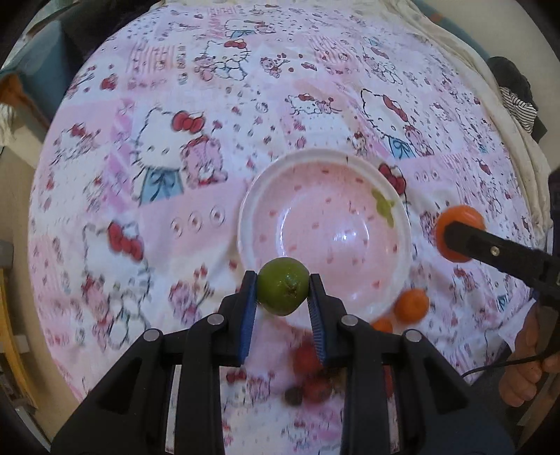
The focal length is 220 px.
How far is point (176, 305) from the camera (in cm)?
17.9
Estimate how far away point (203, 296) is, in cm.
18.8
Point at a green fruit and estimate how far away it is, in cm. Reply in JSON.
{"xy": [282, 280], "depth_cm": 10.8}
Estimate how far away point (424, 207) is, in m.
0.255
